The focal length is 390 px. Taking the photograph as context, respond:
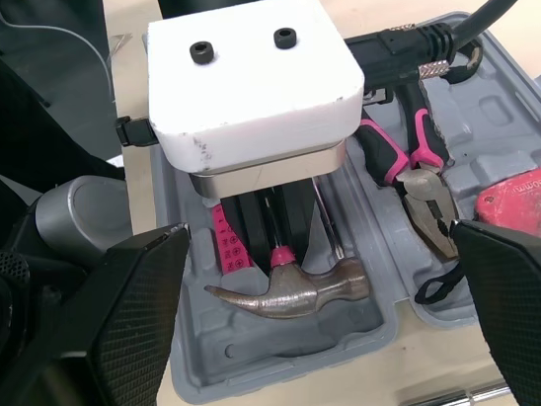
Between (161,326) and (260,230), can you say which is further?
(260,230)

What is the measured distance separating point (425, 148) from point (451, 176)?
22 millimetres

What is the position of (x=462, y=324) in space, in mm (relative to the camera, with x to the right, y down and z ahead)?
(91, 58, 180)

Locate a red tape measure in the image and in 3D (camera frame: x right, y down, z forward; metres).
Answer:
(534, 206), at (0.134, 0.002, 0.190)

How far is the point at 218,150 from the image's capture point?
0.082m

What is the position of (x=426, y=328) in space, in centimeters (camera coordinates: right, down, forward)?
(8.2, 6.6, 20.0)

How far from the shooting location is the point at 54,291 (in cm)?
29.4

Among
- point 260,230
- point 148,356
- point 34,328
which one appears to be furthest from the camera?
point 34,328

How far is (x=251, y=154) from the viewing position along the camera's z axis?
0.277 feet

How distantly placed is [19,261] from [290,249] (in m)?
0.228

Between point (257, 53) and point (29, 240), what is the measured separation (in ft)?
1.122

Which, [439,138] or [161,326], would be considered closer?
[161,326]

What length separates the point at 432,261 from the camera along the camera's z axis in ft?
0.651

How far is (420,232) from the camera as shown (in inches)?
8.06

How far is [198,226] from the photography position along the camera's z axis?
9.74 inches

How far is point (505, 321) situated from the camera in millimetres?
76

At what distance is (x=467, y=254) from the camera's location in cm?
9.3

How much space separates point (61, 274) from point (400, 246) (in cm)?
26.3
